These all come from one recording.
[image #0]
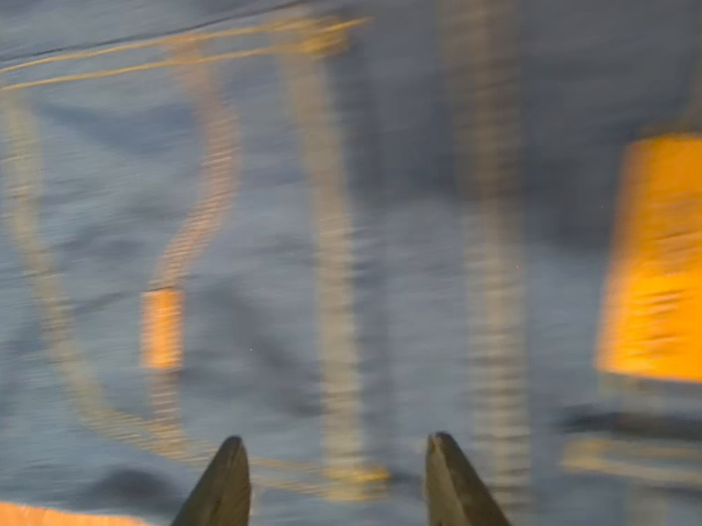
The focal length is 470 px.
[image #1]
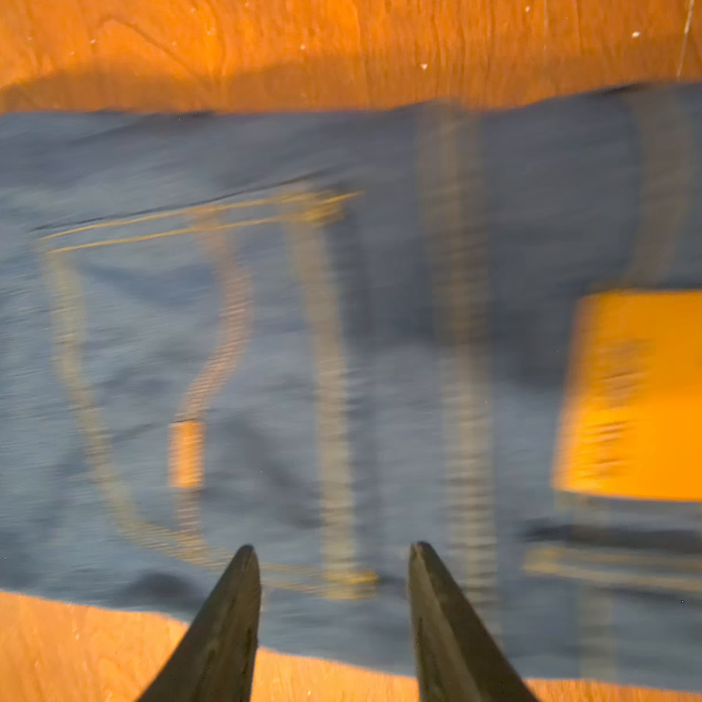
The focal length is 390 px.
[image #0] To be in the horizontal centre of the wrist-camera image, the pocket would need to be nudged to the right.
